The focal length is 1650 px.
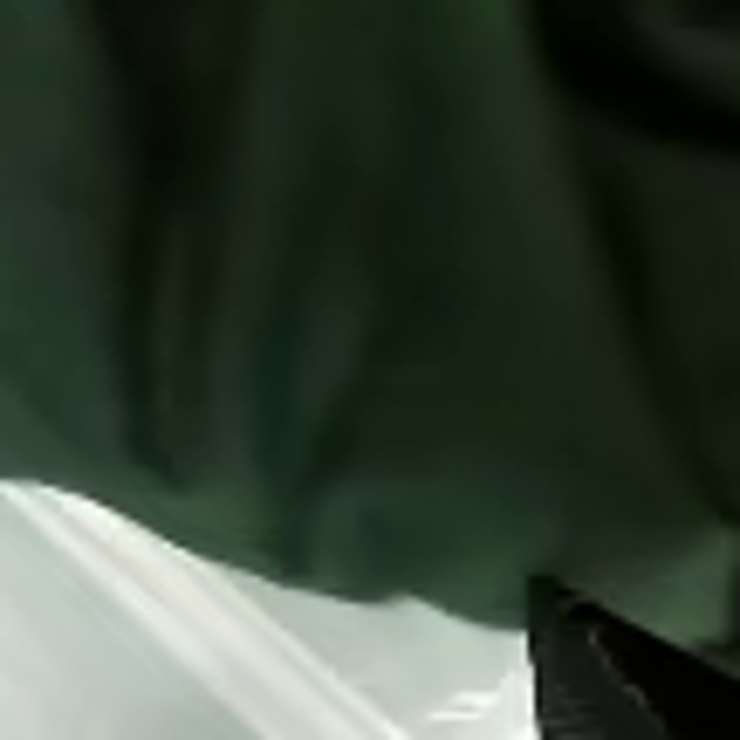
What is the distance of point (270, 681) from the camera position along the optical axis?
266mm

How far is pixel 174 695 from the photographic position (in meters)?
0.250

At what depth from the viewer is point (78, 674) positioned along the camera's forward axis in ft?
0.754

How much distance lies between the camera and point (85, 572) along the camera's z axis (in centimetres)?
21.9

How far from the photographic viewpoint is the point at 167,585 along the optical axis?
234mm
